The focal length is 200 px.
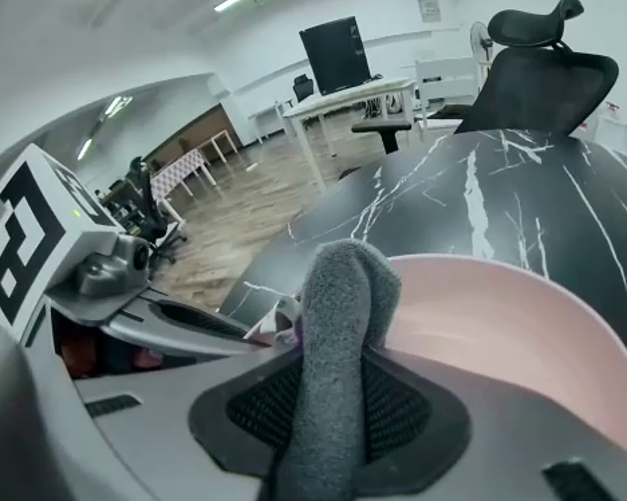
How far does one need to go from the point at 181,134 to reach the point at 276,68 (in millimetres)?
3194

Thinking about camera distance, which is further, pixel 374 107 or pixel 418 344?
pixel 374 107

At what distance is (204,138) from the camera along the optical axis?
491.6cm

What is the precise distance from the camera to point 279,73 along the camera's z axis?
12.285ft

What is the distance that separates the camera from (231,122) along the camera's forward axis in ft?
15.17

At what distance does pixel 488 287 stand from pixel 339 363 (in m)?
0.10

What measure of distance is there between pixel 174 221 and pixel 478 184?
11.622 ft

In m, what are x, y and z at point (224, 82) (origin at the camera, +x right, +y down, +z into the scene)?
(-2.270, -4.019, 3.880)

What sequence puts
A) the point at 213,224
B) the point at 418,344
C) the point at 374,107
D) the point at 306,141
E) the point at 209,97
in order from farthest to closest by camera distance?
1. the point at 209,97
2. the point at 374,107
3. the point at 213,224
4. the point at 306,141
5. the point at 418,344

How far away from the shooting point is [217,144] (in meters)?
4.99

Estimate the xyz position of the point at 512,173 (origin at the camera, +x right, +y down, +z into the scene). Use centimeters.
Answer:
(24.8, -9.8, 17.3)

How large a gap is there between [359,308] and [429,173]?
8.95 inches

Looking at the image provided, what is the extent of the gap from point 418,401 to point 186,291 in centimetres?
200.7

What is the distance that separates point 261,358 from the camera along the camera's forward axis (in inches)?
3.32

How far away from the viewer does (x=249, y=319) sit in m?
0.19

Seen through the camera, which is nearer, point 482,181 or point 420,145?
point 482,181

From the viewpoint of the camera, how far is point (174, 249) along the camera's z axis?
237.7cm

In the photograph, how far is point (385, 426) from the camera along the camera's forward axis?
0.07 meters

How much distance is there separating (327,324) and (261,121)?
5833mm

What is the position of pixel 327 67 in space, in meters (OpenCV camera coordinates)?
(0.064, -1.285, 1.120)

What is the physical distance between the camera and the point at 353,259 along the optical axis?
108 mm

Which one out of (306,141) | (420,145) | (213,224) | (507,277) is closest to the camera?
(507,277)

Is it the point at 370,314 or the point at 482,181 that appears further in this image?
the point at 482,181
